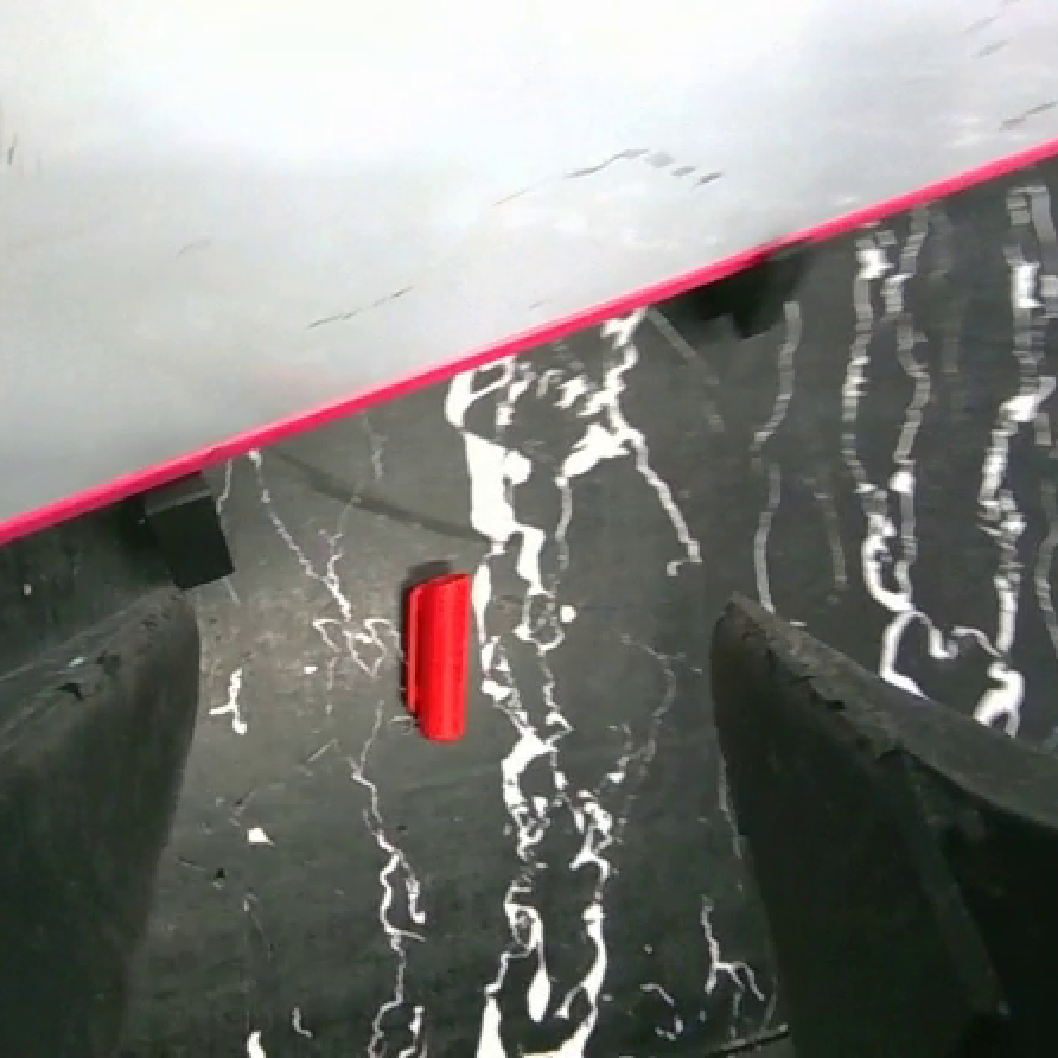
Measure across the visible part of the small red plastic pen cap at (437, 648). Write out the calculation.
Real size ≈ 4.1 cm
Edge pixels: (431, 738), (443, 577)
Size in the image = √((443 - 431)² + (738 - 577)²) = 161 px
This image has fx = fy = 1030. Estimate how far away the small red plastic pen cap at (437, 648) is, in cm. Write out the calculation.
Distance = focal length · real size / size in the image = 1030 · 4.1 / 161 = 26.2 cm
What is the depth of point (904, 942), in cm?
8.6
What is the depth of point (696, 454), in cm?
28.9
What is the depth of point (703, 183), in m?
0.210
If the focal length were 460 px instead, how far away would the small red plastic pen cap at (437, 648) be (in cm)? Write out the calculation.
Distance = focal length · real size / size in the image = 460 · 4.1 / 161 = 11.7 cm
